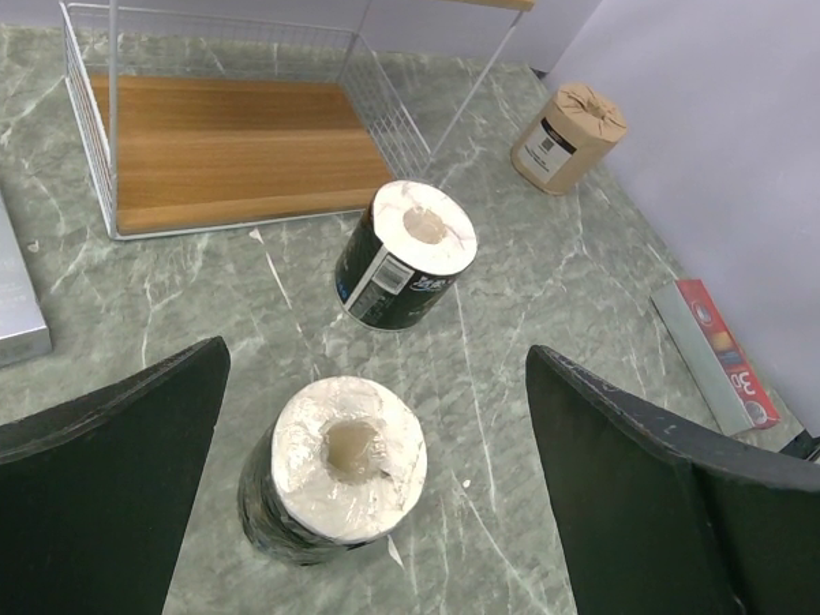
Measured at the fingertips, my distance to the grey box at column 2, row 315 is 31 centimeters.
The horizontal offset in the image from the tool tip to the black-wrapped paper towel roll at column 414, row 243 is 2 centimeters right.
